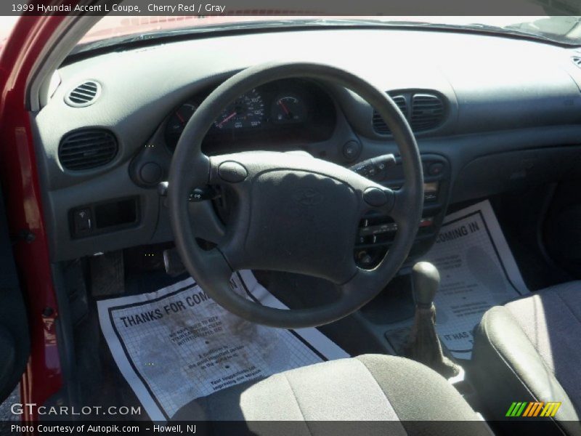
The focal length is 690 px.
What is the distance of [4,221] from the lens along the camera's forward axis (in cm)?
150

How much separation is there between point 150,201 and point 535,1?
1591mm

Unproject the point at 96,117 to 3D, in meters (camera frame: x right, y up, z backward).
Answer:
(-0.44, 0.23, -1.56)

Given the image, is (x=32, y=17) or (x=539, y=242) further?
(x=539, y=242)

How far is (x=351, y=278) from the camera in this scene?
1.37 m

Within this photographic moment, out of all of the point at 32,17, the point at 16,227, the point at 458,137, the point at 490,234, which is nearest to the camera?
the point at 32,17

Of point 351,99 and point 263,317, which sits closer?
point 263,317

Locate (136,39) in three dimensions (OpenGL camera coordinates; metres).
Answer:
(-0.40, 0.47, -1.80)

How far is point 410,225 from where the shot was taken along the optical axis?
1.38 meters

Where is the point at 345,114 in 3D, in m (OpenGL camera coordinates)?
(0.14, 0.27, -1.77)

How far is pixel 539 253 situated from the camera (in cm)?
255

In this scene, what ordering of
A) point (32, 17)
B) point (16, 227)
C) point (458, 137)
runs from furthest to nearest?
point (458, 137) → point (16, 227) → point (32, 17)

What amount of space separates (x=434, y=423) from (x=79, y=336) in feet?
3.59

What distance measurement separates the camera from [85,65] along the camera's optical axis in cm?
170

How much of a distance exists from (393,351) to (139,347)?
0.74m

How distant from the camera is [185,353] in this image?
2.00 m

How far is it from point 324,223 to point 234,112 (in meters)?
0.49

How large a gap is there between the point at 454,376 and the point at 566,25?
1.37 meters

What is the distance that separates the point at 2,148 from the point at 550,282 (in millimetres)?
1879

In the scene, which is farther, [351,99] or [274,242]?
[351,99]

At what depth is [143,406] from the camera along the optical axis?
184cm

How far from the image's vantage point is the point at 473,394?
164 cm

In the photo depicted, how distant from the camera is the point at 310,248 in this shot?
133 cm
